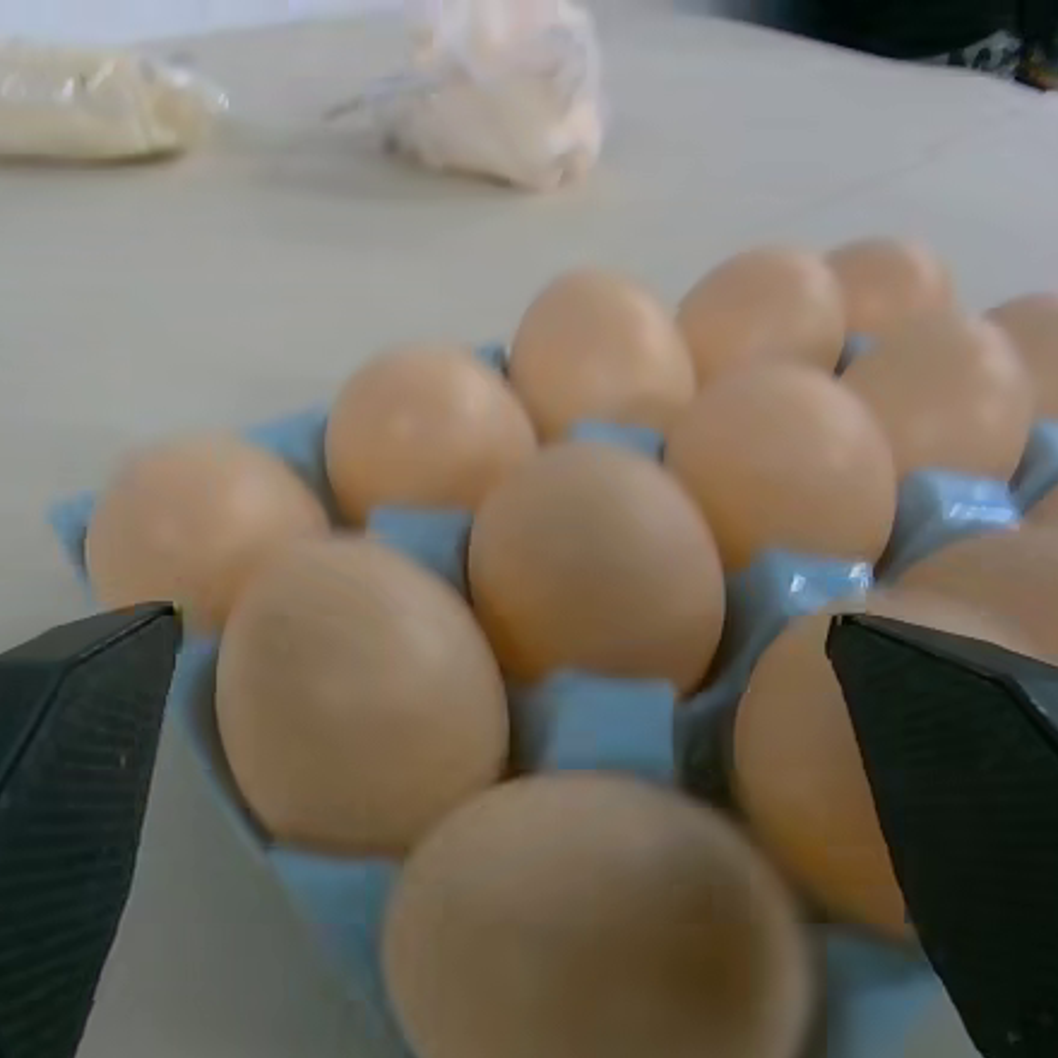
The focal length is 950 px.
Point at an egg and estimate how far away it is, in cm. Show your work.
Location: (599, 979)
Endpoints: (383, 964), (811, 964)
Size in pixels = 811 - 383 = 428 px
Real size ≈ 4.6 cm
Distance = focal length · real size / size in pixels = 950 · 4.6 / 428 = 10.2 cm
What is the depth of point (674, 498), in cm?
14.8
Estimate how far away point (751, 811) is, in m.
0.118
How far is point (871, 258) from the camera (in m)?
0.244
